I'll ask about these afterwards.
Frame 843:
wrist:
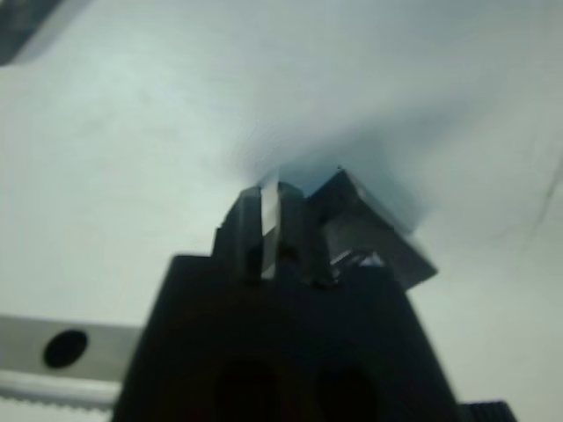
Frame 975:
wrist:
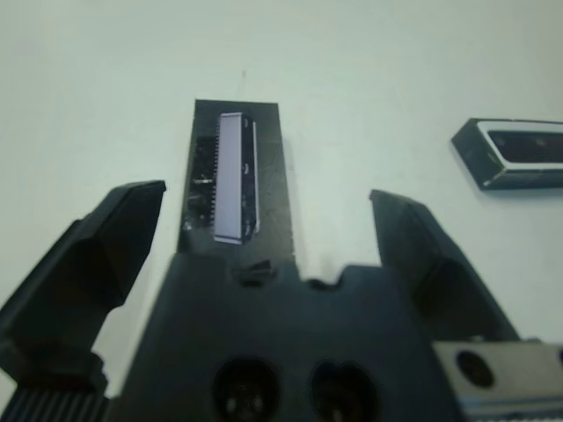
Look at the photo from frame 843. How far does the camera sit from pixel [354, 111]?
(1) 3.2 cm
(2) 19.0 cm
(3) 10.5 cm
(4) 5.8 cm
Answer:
(3) 10.5 cm
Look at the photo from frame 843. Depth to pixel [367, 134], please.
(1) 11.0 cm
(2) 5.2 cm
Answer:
(1) 11.0 cm
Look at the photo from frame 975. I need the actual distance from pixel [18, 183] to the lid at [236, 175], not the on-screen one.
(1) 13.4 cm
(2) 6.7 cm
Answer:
(1) 13.4 cm
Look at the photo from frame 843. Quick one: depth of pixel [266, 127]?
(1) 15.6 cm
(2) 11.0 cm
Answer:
(2) 11.0 cm
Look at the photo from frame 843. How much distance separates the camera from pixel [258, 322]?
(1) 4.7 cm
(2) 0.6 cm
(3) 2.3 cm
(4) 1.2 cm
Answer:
(1) 4.7 cm
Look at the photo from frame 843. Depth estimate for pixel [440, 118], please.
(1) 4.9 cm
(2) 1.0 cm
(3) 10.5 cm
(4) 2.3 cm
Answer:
(3) 10.5 cm
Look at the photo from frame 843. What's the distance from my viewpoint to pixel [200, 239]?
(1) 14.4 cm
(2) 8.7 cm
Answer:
(1) 14.4 cm
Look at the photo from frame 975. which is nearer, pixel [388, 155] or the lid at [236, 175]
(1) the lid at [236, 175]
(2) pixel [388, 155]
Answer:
(1) the lid at [236, 175]
